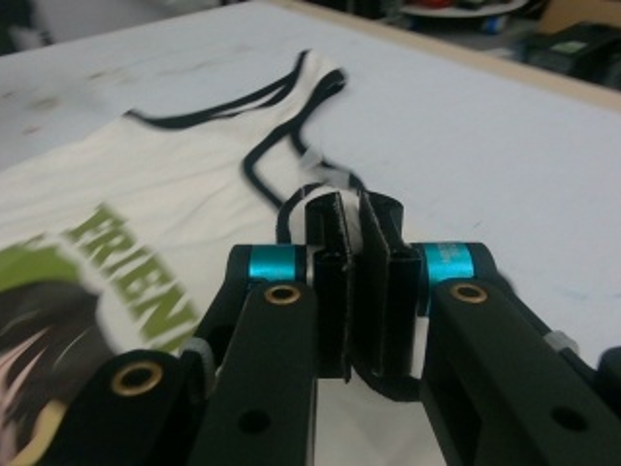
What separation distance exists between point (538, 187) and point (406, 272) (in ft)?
0.687

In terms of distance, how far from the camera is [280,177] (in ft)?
0.884

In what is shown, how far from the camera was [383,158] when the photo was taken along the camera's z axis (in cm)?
28.4

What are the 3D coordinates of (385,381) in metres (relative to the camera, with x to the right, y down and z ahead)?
(0.016, 0.032, 0.090)

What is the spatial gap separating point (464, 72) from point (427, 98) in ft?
0.226

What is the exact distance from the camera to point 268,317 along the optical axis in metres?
0.067

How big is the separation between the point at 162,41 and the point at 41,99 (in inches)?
6.70

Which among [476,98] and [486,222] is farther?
[476,98]

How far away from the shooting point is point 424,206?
0.796ft

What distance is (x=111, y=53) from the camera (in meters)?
0.471

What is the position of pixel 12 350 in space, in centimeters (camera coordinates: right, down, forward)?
(-12.5, 4.9, 17.5)

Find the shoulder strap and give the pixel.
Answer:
(354, 208)

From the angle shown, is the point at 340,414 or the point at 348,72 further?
the point at 348,72

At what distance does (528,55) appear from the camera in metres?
1.407

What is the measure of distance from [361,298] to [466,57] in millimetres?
409

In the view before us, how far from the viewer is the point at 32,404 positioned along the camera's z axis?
157mm

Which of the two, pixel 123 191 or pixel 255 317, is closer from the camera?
pixel 255 317

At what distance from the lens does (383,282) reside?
8.4cm
